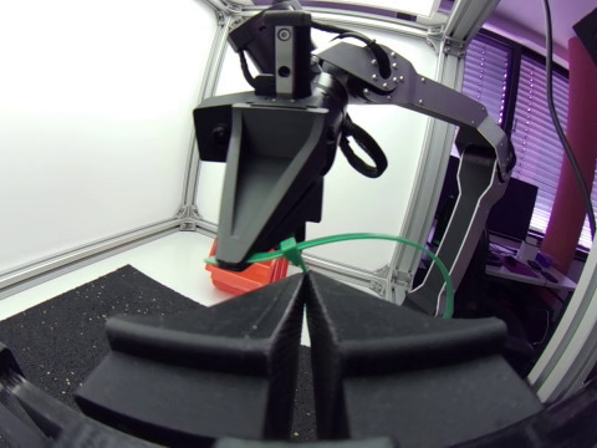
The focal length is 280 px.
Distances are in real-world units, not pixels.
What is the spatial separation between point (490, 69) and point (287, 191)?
2.870 meters

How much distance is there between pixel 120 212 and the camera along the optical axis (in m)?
0.664

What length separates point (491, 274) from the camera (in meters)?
1.144

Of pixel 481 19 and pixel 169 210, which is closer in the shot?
pixel 481 19

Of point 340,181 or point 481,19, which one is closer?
point 481,19

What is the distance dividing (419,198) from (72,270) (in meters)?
0.900

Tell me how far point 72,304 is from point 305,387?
438 millimetres

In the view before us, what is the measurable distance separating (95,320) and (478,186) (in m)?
0.660

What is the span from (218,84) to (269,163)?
0.866 m

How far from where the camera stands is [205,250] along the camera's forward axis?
31.81 inches

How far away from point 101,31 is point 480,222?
824mm

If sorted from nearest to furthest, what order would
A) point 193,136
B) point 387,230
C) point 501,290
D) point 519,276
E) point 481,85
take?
point 387,230
point 193,136
point 519,276
point 501,290
point 481,85

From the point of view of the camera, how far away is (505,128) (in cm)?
191.9

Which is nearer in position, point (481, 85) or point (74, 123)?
point (74, 123)

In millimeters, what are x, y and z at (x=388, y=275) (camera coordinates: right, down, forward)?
(259, 152, 777)

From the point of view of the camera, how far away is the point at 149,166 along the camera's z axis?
28.86 inches

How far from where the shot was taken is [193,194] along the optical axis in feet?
3.043

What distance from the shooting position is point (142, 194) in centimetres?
73.7

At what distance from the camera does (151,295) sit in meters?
0.507

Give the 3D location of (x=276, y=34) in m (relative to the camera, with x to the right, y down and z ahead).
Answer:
(-0.011, -0.092, 0.115)

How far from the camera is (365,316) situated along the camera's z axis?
5.3 centimetres

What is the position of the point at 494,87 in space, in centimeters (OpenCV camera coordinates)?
(181.3, -122.3, 191.5)

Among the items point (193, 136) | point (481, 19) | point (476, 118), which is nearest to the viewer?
point (476, 118)
